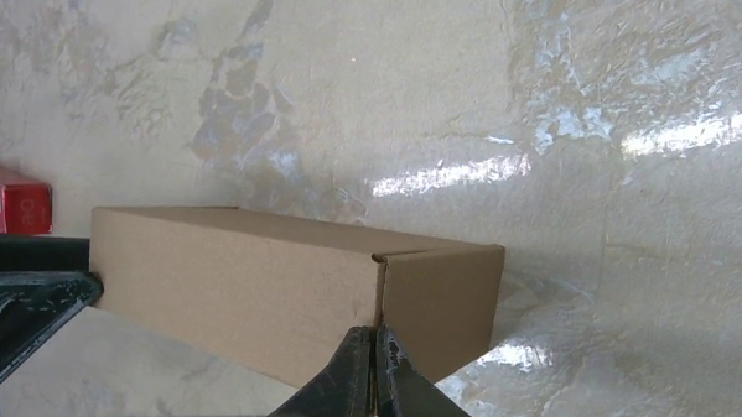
Operator: How much more must the gripper move forward for its fingers to be level with the box at pixel x=265, y=291 (metres)?
Robot: 0.023
Operator: Checking alignment with the box at pixel x=265, y=291: does the arm go left or right?
Robot: left
